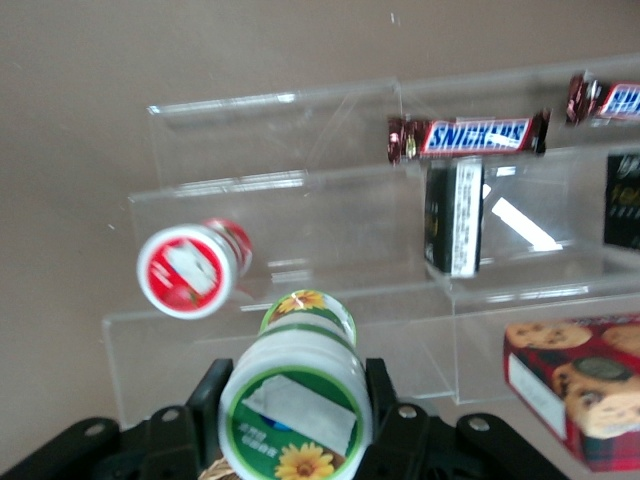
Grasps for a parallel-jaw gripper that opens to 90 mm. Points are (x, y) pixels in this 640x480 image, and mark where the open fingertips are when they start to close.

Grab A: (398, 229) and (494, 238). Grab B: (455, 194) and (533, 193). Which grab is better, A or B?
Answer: A

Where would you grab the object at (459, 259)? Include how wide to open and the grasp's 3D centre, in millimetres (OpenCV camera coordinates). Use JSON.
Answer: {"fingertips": [[408, 220], [485, 220]], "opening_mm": 57, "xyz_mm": [89, -15, 279]}

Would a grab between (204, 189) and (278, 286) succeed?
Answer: No

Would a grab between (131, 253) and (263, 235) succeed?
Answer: Yes

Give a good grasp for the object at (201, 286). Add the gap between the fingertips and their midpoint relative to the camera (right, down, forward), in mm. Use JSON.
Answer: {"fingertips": [[167, 213], [232, 313]], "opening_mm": 79, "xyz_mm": [-82, 16, 254]}

